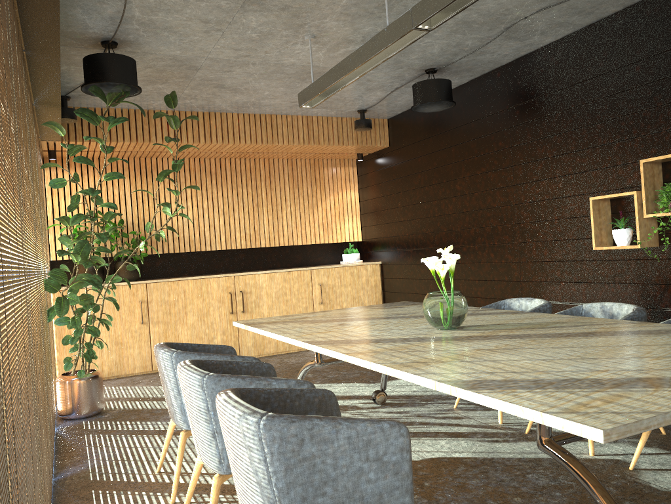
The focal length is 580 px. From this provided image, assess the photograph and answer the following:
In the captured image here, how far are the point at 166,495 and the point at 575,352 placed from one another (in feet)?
8.73

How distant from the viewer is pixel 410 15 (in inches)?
149

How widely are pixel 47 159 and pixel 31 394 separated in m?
6.40

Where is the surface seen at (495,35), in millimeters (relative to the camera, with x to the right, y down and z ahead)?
(1573, -2129, 5730)

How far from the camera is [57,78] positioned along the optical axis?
4791 mm

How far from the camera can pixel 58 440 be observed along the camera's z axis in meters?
5.13

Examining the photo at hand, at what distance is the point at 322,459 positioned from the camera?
2083mm

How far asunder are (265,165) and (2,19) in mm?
7010

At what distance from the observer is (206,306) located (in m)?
8.32

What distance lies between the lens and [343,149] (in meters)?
9.08

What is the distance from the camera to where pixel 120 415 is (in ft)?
19.1

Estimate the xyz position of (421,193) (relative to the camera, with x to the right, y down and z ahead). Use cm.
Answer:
(124, -84, 836)

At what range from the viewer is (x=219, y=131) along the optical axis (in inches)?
312

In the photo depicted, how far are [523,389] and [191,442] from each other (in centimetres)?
342

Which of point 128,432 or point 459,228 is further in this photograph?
point 459,228

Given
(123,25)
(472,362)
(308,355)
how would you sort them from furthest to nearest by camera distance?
(308,355) > (123,25) > (472,362)

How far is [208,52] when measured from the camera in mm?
5626

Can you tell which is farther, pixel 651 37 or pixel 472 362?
pixel 651 37

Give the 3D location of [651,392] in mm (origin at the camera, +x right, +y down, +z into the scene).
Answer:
(1076, 477, 1982)

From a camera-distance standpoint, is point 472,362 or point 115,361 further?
point 115,361

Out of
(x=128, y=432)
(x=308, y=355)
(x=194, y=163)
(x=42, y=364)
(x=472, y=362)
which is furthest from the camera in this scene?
(x=194, y=163)

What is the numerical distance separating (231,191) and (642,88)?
19.5ft

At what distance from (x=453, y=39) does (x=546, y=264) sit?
2555mm
